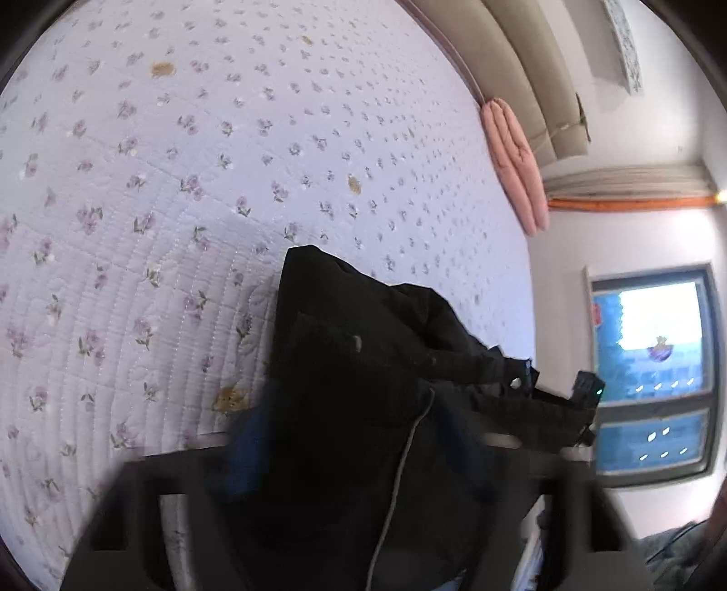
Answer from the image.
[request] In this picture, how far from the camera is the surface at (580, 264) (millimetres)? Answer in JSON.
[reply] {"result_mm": 1612}
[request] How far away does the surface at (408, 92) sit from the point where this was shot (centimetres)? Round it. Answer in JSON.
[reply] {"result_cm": 43}
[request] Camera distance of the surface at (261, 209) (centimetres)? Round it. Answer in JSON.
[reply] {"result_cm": 19}
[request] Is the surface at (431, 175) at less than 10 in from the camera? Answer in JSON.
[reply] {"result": false}
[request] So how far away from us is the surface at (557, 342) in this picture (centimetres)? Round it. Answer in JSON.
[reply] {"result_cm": 167}
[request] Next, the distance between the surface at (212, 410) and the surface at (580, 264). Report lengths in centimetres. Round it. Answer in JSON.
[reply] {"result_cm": 233}
